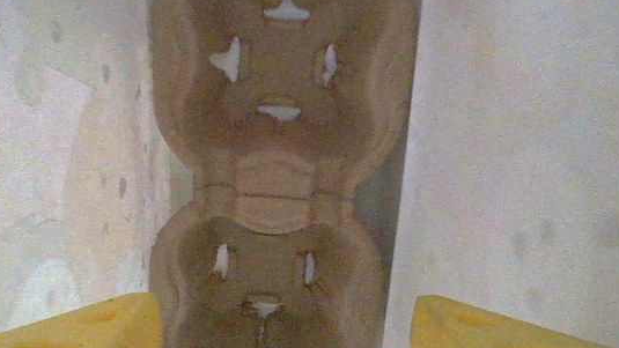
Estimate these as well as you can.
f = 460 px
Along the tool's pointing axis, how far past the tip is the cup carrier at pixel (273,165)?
4.3 inches
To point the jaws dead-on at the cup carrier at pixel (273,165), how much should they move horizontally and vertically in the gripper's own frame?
0.2 inches left / 0.9 inches down
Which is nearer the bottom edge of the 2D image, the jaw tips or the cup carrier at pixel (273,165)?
the jaw tips
